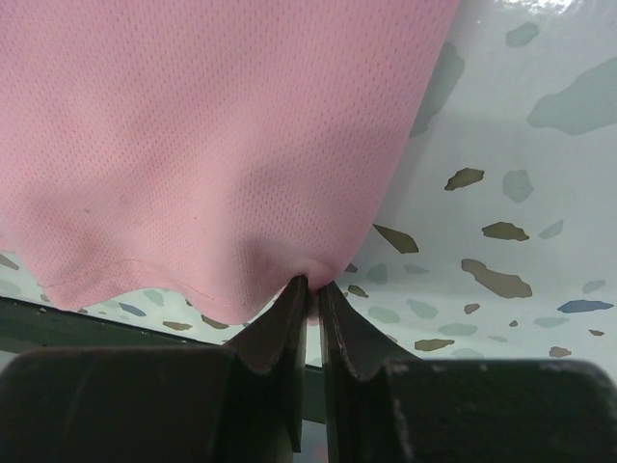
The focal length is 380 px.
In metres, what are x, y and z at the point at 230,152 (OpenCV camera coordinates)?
(-0.021, -0.021, 0.093)

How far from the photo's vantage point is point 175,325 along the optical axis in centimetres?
21.8

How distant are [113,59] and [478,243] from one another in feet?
0.356

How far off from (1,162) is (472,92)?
0.121 m

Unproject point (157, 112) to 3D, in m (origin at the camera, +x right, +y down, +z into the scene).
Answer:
(-0.038, -0.030, 0.089)

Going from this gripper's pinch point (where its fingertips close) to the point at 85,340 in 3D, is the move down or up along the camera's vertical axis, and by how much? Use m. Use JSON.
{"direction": "down", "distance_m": 0.053}

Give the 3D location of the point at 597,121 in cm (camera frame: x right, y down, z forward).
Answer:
(6.0, -2.5, 7.9)

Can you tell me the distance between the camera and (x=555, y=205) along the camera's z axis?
0.100 meters

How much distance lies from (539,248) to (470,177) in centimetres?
3.7

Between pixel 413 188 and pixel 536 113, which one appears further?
pixel 413 188

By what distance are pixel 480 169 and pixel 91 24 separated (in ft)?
0.307

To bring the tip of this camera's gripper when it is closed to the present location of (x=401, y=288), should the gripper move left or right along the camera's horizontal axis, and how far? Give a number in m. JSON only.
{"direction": "right", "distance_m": 0.034}

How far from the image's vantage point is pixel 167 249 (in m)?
0.126

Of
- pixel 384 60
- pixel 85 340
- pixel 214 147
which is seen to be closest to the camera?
pixel 384 60

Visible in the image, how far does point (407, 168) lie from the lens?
9.9cm

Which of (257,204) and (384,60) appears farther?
(257,204)

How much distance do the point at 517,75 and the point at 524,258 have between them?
6.3 centimetres

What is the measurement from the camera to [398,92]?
0.078 metres

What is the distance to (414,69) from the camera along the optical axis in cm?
7.5

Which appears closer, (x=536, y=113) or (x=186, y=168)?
(x=536, y=113)

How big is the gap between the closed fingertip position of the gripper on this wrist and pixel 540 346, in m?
0.102

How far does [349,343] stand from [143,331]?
194 mm

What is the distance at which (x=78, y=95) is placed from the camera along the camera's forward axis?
0.088 metres

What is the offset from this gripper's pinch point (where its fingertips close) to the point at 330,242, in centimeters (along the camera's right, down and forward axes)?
(0.5, -1.6, -3.8)

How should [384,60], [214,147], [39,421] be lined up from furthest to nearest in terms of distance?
[214,147], [384,60], [39,421]

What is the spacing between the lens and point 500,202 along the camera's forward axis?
4.01 inches

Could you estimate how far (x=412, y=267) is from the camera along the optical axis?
13.3 cm
